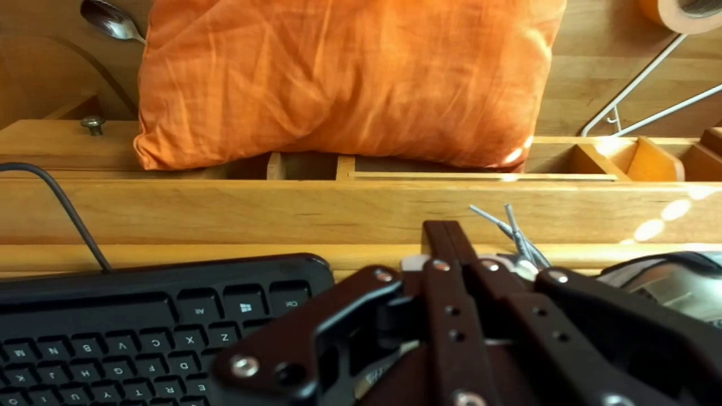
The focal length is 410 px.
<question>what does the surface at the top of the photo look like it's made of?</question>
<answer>it looks like it's made of wood.</answer>
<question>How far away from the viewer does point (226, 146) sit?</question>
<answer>about 36.9cm</answer>
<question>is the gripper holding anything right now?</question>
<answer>nothing that can be seen</answer>
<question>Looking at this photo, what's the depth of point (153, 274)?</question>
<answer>about 20.7cm</answer>
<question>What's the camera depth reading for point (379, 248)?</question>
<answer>about 24.6cm</answer>
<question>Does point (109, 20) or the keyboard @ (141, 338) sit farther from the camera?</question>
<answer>point (109, 20)</answer>
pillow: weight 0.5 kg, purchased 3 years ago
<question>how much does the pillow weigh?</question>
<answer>the pillow weighs 0.5 kg.</answer>
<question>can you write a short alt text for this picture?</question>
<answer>a dark robot gripper reaches over a black keyboard toward an orange pillow resting on a wooden organizer.</answer>
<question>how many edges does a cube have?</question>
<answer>twelve</answer>
